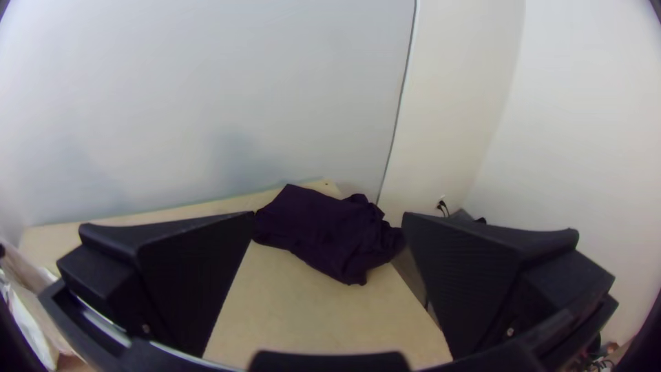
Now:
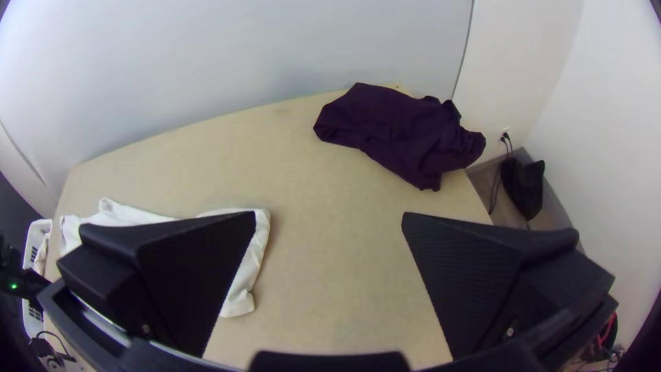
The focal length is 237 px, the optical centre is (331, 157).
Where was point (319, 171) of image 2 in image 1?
[256, 272]
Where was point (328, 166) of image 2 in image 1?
[263, 267]
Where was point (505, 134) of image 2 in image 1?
[441, 202]
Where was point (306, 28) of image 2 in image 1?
[241, 130]
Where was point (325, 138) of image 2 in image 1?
[259, 241]
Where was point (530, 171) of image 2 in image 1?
hidden
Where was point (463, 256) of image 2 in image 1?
on the gripper
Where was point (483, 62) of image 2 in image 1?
[413, 144]
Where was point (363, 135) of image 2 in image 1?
[293, 239]
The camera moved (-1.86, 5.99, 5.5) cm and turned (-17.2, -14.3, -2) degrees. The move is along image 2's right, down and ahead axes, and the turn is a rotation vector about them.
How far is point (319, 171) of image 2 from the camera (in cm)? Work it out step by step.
Match in image 1: (256, 272)
Lens distortion: too large to triangulate
Depth by eye ≈ 41.3 cm
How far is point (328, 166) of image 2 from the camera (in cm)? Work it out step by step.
Match in image 1: (263, 267)
Lens distortion: too large to triangulate
Depth by eye ≈ 41.9 cm
